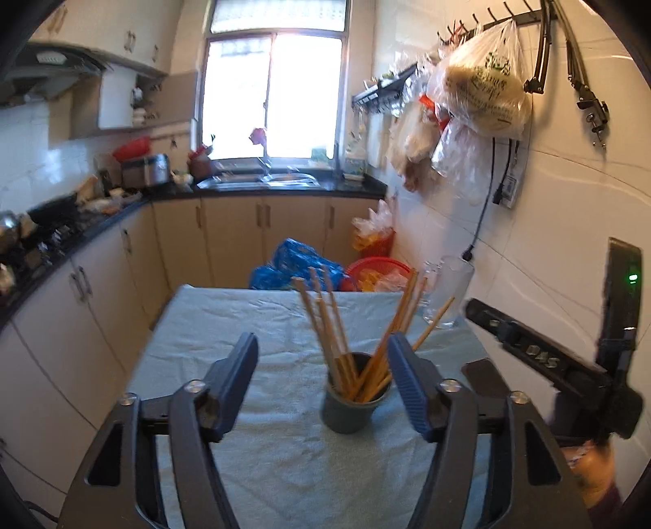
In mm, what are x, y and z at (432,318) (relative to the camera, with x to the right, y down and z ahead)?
(250, 107, 531)

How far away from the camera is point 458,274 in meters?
0.457

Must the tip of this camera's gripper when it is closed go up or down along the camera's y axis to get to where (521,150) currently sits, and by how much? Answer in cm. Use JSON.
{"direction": "up", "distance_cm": 34.1}

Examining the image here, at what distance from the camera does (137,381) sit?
1.020 ft

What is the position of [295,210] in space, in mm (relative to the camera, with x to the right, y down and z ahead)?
(-162, -346, 1398)

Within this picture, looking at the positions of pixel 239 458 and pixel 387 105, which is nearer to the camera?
pixel 239 458

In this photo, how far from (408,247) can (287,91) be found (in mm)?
1490

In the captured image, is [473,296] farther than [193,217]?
No

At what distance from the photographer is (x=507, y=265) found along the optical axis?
53.3cm

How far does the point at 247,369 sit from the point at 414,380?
72 millimetres

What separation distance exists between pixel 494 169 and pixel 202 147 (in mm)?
1702

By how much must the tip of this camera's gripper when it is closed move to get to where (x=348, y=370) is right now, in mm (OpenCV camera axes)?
(33, 93, 175)

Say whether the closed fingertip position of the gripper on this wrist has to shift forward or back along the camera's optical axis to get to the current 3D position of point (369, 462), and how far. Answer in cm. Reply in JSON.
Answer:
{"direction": "forward", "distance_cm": 13.2}

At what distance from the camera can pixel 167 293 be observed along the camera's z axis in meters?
1.538

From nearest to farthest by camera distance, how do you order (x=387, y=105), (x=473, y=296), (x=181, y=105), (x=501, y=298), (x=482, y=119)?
(x=482, y=119), (x=501, y=298), (x=473, y=296), (x=387, y=105), (x=181, y=105)

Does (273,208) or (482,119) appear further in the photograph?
(273,208)

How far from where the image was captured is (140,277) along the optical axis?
1.165m

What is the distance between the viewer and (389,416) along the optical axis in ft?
1.085

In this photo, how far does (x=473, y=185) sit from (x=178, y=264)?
165.6 cm

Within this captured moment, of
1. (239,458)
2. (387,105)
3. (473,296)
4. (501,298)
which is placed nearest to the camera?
(239,458)

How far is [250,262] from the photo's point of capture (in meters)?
1.515

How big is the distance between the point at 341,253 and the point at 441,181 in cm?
83.2

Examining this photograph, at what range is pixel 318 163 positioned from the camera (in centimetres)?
180.7

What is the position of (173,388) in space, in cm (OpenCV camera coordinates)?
(-24.4, 19.1, 32.3)

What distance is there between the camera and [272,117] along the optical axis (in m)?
1.634

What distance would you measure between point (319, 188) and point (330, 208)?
136 mm

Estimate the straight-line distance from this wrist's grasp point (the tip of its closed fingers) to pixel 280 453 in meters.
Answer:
0.255
